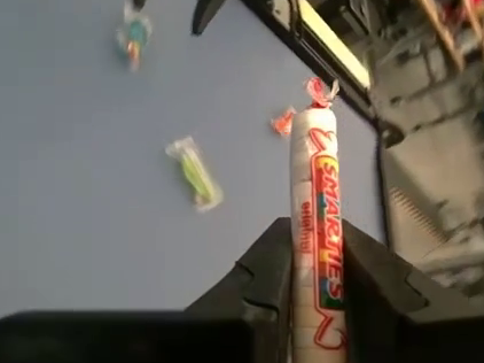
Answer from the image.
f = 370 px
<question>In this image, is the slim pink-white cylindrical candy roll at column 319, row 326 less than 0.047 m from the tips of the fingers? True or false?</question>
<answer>true</answer>
